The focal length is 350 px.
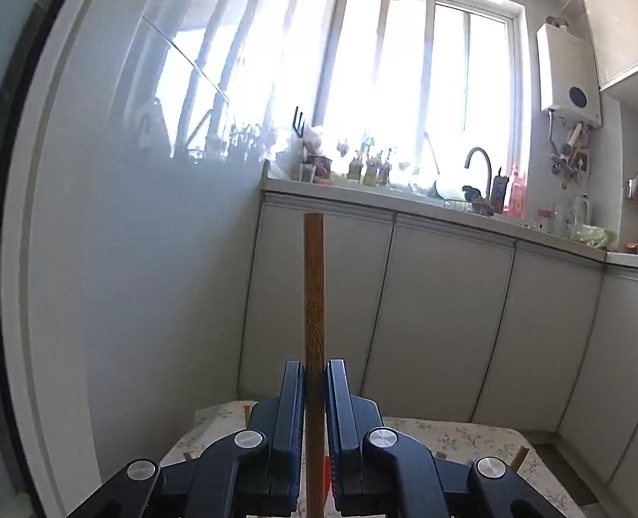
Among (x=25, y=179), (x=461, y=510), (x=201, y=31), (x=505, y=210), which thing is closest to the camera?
(x=461, y=510)

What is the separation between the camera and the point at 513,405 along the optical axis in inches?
39.92

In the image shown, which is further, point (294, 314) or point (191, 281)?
point (294, 314)

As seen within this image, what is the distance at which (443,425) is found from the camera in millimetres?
585

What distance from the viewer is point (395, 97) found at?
1674 millimetres

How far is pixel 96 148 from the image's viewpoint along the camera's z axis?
0.632ft

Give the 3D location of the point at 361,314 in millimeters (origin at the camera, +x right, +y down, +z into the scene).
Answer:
(130, 168, 1046)

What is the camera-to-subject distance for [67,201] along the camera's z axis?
0.174m

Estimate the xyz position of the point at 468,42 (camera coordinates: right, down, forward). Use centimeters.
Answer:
(86.1, -126.9, 161.6)

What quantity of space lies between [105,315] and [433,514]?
18.52 inches

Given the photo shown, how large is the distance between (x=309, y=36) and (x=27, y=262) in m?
1.468

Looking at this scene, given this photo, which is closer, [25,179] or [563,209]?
[25,179]

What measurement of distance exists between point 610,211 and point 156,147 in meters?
1.785

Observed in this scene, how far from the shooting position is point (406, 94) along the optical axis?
1669 mm

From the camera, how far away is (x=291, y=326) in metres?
1.074

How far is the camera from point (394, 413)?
1053mm

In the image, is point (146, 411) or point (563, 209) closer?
point (146, 411)

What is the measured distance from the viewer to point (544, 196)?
1470 mm

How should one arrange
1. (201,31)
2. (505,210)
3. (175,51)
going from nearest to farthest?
(175,51) → (201,31) → (505,210)

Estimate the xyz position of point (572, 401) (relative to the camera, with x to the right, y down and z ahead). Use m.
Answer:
(0.949, 0.511, 0.970)

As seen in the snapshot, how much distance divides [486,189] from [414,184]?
13.97 inches

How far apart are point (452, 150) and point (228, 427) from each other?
1.647 m

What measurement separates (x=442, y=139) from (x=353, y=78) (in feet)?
1.874
